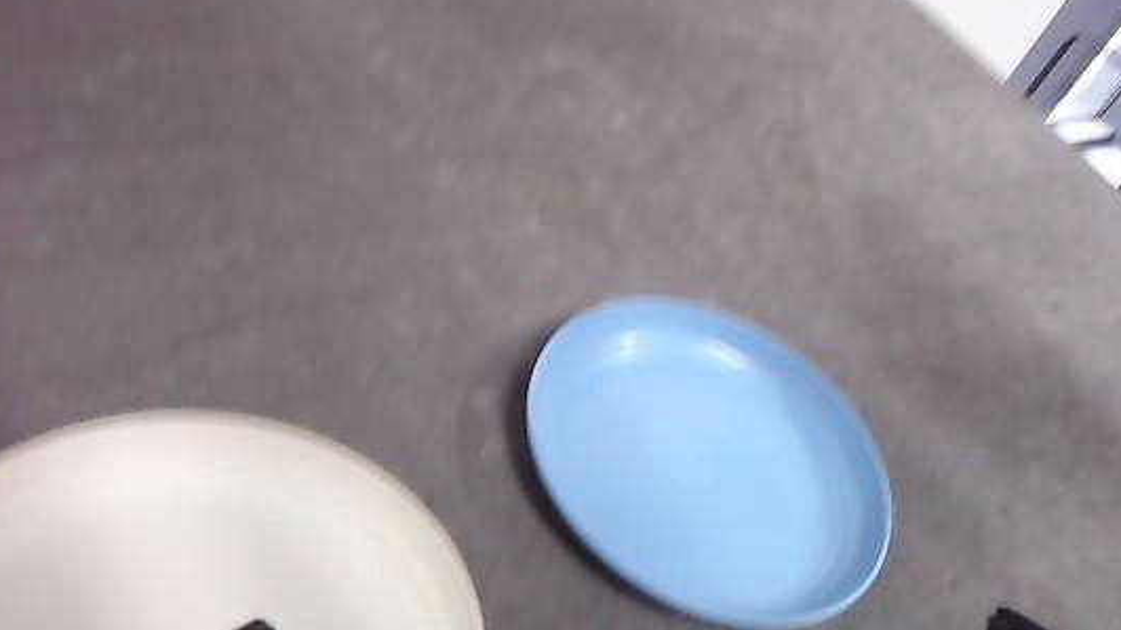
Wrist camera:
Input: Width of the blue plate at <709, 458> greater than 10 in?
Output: no
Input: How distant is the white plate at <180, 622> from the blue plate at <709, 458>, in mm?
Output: about 262 mm
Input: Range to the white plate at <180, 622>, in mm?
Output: about 354 mm
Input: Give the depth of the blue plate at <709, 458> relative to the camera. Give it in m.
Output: about 0.506 m
